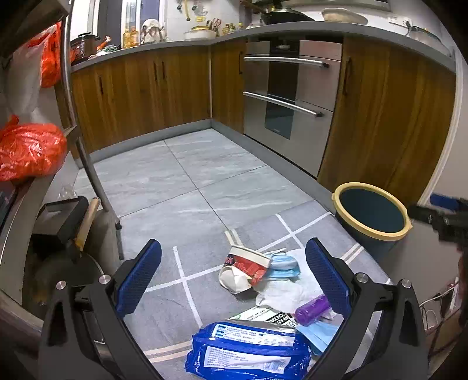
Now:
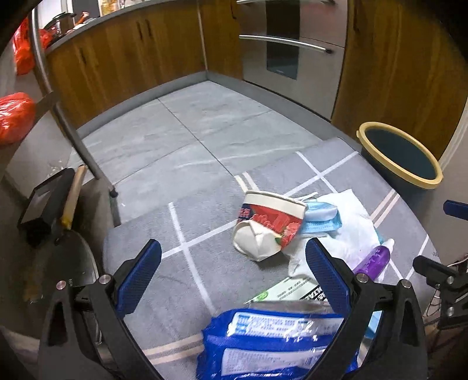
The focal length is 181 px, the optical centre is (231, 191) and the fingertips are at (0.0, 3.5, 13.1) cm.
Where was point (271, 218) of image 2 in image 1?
[246, 265]
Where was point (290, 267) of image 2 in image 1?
[257, 299]
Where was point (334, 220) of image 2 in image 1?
[294, 269]
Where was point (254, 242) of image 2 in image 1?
[233, 281]
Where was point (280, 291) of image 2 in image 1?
[249, 315]
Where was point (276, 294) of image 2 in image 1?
[246, 317]
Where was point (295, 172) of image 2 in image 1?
[272, 230]
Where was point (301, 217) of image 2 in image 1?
[266, 266]
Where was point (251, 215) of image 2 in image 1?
[233, 262]
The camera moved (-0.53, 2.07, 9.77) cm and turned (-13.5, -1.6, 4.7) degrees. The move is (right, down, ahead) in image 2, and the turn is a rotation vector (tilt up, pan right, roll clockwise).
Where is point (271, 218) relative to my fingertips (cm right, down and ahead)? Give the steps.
Match in image 1: (246, 265)
Lens distortion: small
Corrected for the turn = (246, 265) rotated by (13.5, 1.6, -4.7) degrees = (254, 217)
Parallax in x = 254 - 271 = -17 px
Pixels from centre = 254 - 231 = 23 px
Depth = (focal length × move right - pixels from centre × move ahead) / parallax = (181 × (-0.53) - 23 × 9.77) / (-17) = (-95.93 - 224.71) / (-17) = -320.64 / (-17) = 18.9 cm
Right of the camera = (x - centre x) × depth / focal length = (271 - 231) × 18.9 / 181 = 4.2 cm
Down from the camera = (y - centre y) × depth / focal length = (218 - 191) × 18.9 / 181 = 2.8 cm
Offset = (right, down, depth) - fingertips = (4.2, 2.8, 18.9) - (0.0, 3.5, 13.1) = (4.2, -0.7, 5.8) cm
Would closing now pinch that exact spot? no
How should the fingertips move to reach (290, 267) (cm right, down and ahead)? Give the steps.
Match in image 1: (257, 299)
Lens distortion: noticeable, but triangulation still works here
Corrected for the turn = (257, 299) rotated by (13.5, 1.6, -4.7) degrees = (266, 245)
Parallax in x = 266 - 290 = -24 px
Pixels from centre = 266 - 231 = 35 px
Depth = (focal length × move right - pixels from centre × move ahead) / parallax = (181 × (-0.53) - 35 × 9.77) / (-24) = (-95.93 - 341.95) / (-24) = -437.88 / (-24) = 18.2 cm
Right of the camera ≈ 6.6 cm
Down from the camera ≈ 8.5 cm
Offset = (right, down, depth) - fingertips = (6.6, 8.5, 18.2) - (0.0, 3.5, 13.1) = (6.6, 5.0, 5.1) cm
Would closing now pinch that exact spot? no
